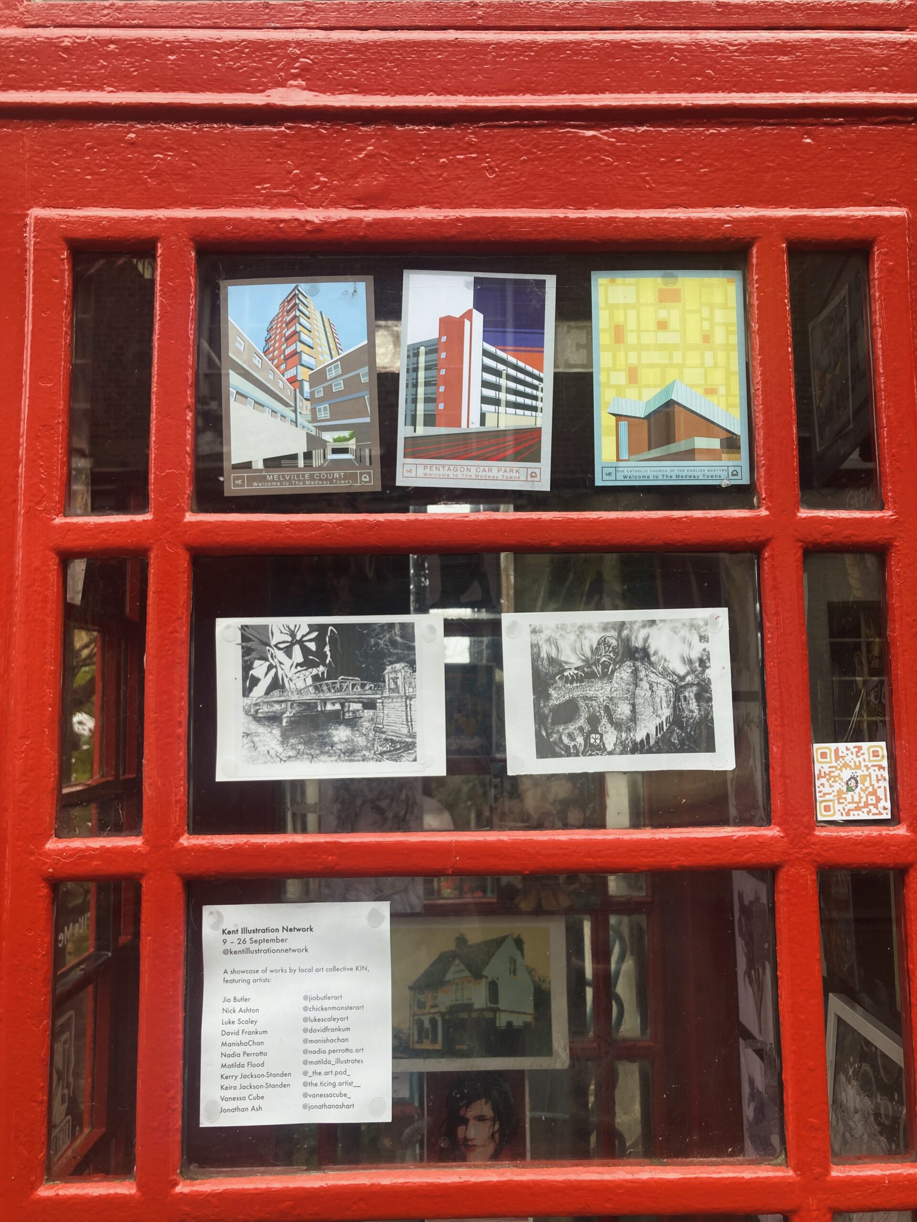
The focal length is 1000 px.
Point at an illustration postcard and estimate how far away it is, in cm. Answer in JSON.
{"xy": [618, 690], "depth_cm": 71.5}
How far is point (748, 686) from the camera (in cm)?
71.8
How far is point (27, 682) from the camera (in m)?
0.695
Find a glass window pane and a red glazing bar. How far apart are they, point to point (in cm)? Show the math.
Glass window pane: at (532, 1023), depth ≈ 72.9 cm
Red glazing bar: at (165, 725), depth ≈ 69.2 cm
Gap across the image ≈ 34.0 cm
Depth gap = 72.9 - 69.2 = 3.7 cm
Straight-line distance = sqrt(gap across the image^2 + depth gap^2) = sqrt(34.0^2 + 3.7^2) = 34.2 cm
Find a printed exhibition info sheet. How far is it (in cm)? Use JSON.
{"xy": [296, 1015], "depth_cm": 69.5}
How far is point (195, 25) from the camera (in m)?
0.725
